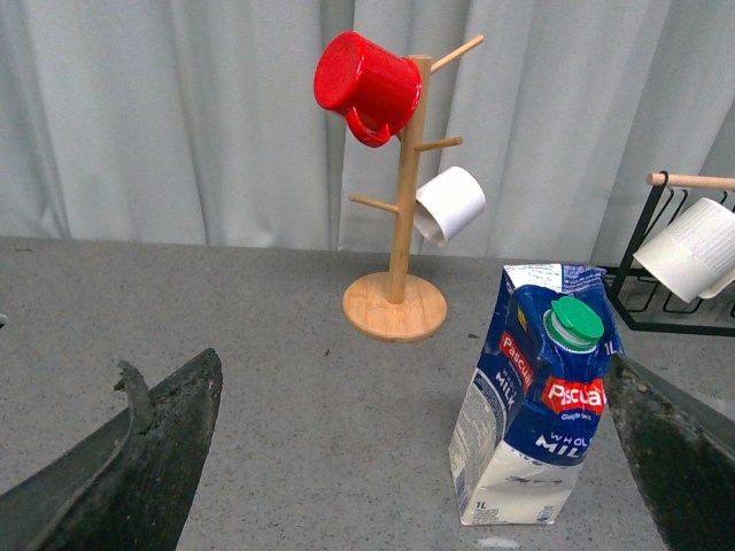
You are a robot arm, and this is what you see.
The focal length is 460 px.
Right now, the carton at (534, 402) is 0.192 metres from the gripper tips.
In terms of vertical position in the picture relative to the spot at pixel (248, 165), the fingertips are further down.
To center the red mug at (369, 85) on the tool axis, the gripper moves 0.006 metres left and 0.022 metres up.
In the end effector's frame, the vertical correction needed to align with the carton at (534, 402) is 0.123 metres down.
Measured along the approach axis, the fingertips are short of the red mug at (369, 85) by 0.326 metres.
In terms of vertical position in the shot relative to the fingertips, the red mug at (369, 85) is further up.
